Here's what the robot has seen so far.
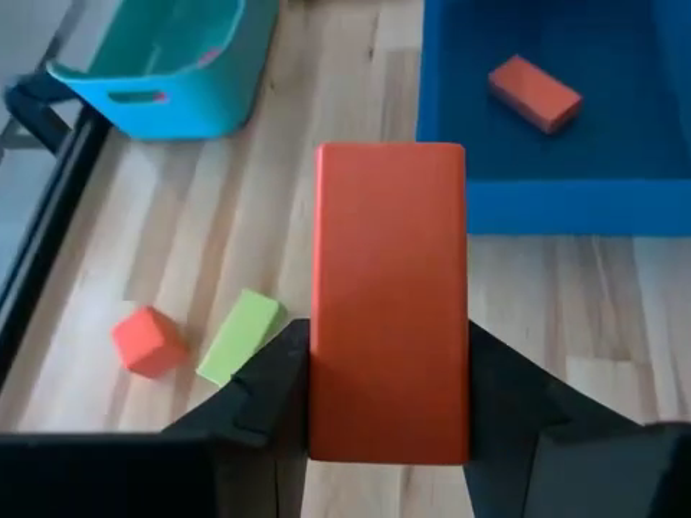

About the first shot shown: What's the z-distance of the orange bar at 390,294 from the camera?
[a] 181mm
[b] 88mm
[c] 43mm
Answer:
b
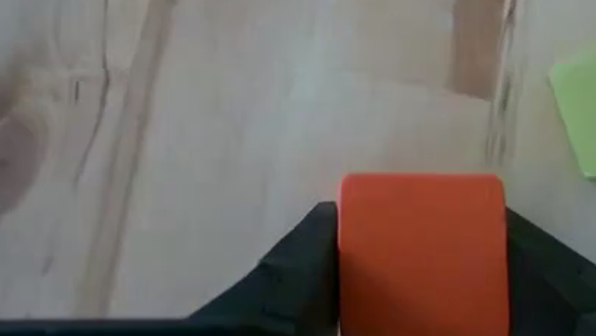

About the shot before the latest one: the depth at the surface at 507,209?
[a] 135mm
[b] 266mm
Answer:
b
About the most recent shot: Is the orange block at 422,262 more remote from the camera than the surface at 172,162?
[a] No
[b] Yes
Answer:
a
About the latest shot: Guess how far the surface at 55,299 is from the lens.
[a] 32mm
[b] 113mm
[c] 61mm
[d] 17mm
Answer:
b
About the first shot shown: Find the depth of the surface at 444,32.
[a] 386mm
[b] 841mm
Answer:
a
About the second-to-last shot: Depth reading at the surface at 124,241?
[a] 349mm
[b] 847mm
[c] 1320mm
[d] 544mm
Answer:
a
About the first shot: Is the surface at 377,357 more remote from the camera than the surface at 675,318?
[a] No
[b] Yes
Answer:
a
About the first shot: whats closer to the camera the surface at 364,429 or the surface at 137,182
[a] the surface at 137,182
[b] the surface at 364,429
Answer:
b
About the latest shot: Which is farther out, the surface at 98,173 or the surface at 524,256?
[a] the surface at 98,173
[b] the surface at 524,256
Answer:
a
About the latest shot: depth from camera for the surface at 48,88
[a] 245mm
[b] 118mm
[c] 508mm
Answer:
b
